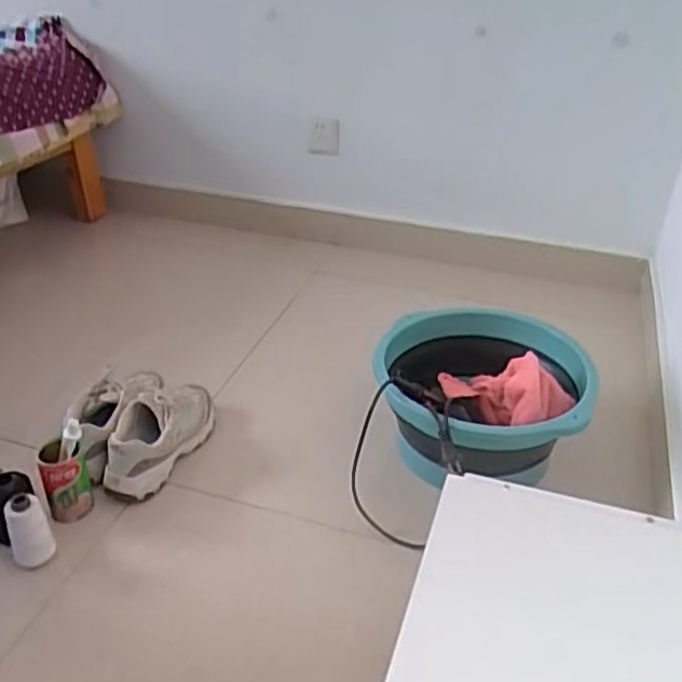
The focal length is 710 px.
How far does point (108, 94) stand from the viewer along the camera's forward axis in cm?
173.2

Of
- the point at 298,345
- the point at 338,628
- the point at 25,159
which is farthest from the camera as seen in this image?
the point at 298,345

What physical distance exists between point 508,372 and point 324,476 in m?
0.34

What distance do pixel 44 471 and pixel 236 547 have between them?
0.979ft

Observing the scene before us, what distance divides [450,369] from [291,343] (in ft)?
1.87

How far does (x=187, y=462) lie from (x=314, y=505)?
0.761ft

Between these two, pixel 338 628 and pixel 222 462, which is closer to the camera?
pixel 338 628

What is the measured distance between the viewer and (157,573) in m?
1.04

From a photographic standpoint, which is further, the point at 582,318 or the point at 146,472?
the point at 582,318

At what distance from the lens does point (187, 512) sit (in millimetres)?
1110

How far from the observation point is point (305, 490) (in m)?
1.11

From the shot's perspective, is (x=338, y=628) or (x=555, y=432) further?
(x=555, y=432)

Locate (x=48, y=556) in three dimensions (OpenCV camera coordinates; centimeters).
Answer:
(-40.8, 30.0, 99.4)

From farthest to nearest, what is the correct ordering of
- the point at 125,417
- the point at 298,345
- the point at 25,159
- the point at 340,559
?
1. the point at 298,345
2. the point at 25,159
3. the point at 125,417
4. the point at 340,559

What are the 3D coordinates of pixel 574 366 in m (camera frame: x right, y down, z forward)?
(0.398, 0.043, 1.215)

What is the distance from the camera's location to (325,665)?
0.90 meters

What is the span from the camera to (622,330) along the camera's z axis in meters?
1.68

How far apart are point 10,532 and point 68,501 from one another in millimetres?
97

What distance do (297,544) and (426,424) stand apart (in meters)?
0.26

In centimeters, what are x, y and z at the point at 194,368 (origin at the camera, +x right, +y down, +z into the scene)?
(-38.3, 7.2, 187.1)

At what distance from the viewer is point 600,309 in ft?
5.55

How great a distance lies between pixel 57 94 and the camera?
1.62m

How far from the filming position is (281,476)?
1145 millimetres
